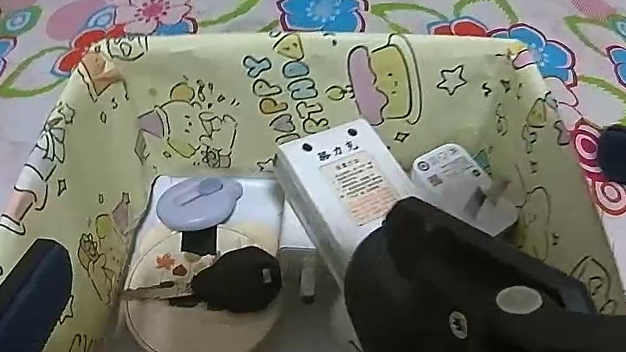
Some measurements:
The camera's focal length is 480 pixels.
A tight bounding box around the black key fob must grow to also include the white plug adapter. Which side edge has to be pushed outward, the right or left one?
right
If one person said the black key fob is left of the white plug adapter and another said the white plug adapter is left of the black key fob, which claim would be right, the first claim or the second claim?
the first claim
